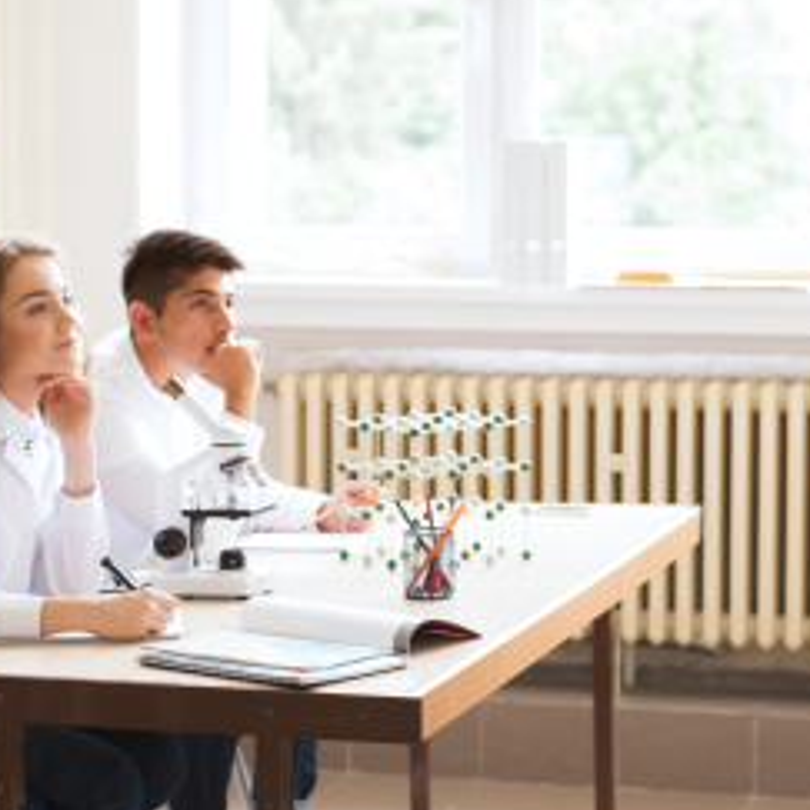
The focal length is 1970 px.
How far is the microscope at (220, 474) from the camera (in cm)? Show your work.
Endpoints: (181, 380), (164, 591)
Physical size: about 30.6 cm
Apparent size = sqrt((181 - 164)^2 + (591 - 380)^2) = 212 px
Depth = focal length * physical size / apparent size = 1970 * 30.6 / 212 = 284.3 cm
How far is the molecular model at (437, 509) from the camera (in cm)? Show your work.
Endpoints: (337, 467), (531, 466)
Physical size: about 30.1 cm
Apparent size = sqrt((531 - 337)^2 + (467 - 466)^2) = 194 px
Depth = focal length * physical size / apparent size = 1970 * 30.1 / 194 = 305.7 cm
